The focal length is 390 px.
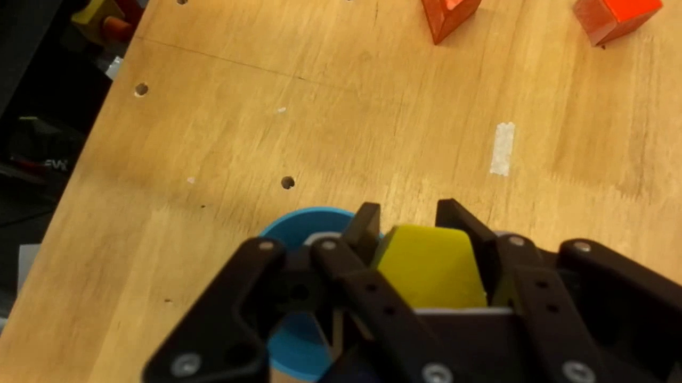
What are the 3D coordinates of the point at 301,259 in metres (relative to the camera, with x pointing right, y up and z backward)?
(-0.013, -0.021, -0.123)

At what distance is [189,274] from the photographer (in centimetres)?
26.5

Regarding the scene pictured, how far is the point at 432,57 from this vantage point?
300 millimetres

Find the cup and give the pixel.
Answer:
(297,345)

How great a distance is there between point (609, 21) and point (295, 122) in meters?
0.24

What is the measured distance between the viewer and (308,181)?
0.916 feet

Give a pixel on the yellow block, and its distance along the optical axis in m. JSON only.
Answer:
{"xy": [431, 269], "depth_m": 0.130}

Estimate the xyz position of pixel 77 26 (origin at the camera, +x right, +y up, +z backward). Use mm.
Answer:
(-488, 308, -720)

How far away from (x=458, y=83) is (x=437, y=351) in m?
0.26

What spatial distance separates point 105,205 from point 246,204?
9.9 centimetres

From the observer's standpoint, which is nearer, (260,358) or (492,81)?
(260,358)

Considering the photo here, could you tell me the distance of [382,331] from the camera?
0.259 ft

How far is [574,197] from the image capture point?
276mm

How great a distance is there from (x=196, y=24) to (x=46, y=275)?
21.2 centimetres

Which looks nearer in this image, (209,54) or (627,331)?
(627,331)

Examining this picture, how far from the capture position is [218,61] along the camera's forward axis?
11.81 inches

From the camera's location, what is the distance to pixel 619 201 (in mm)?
275

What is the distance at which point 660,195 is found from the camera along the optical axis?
276 mm

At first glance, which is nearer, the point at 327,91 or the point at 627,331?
the point at 627,331
